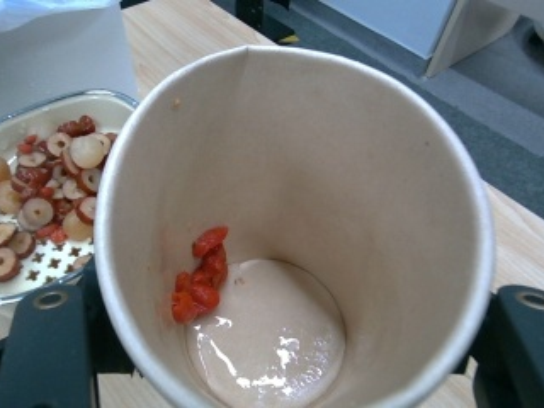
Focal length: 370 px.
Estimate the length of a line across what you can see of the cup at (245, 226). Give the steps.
Real size ≈ 7.5 cm
Edge pixels: (96, 226), (490, 226)
Size in the image = 490 - 96 = 394 px
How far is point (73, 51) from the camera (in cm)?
29.8
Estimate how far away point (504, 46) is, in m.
1.614
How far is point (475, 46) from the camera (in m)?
1.550
